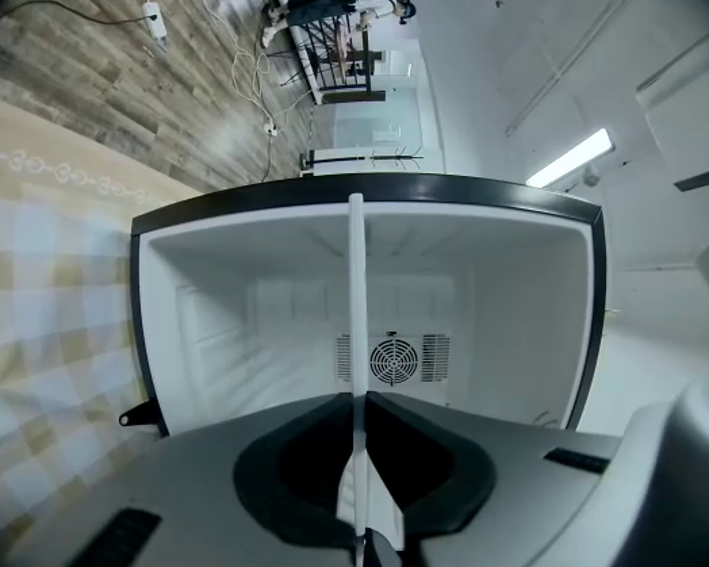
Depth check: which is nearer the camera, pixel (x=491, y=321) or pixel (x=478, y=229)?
pixel (x=478, y=229)
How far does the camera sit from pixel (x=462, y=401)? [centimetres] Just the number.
29.3
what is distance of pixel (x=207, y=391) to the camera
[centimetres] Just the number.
20.4
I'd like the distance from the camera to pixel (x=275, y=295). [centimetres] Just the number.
31.6
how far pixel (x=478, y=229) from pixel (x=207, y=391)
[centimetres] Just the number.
33.7
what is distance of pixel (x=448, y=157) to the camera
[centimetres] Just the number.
275.3
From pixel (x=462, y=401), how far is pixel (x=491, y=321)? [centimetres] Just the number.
16.3
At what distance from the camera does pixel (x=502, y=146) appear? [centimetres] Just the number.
264.3
